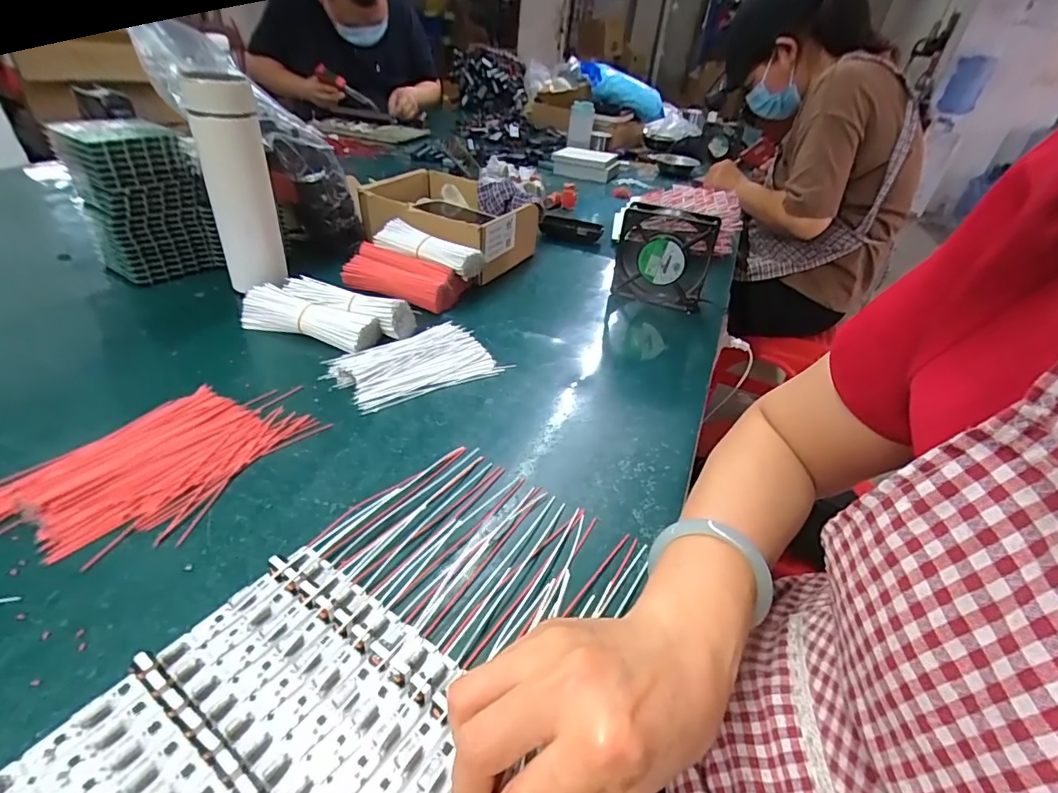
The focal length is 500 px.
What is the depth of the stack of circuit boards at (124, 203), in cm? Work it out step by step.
Edge pixels: (100, 119), (173, 279)
True size ~ 22.3 cm
Size in pixels = sqrt((173 - 100)**2 + (279 - 119)**2) = 176 px
Depth = focal length * true size / size in pixels = 500 * 22.3 / 176 = 63.4 cm
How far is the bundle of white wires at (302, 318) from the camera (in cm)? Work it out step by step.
Edge pixels: (241, 303), (381, 335)
True size ~ 16.1 cm
Size in pixels = sqrt((381 - 241)**2 + (335 - 303)**2) = 144 px
Depth = focal length * true size / size in pixels = 500 * 16.1 / 144 = 55.9 cm
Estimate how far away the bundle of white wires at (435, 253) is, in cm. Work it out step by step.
Edge pixels: (381, 229), (481, 268)
True size ~ 14.6 cm
Size in pixels = sqrt((481 - 381)**2 + (268 - 229)**2) = 107 px
Depth = focal length * true size / size in pixels = 500 * 14.6 / 107 = 68.2 cm
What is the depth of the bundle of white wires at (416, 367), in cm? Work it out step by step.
Edge pixels: (323, 376), (511, 366)
True size ~ 19.5 cm
Size in pixels = sqrt((511 - 323)**2 + (376 - 366)**2) = 188 px
Depth = focal length * true size / size in pixels = 500 * 19.5 / 188 = 51.9 cm
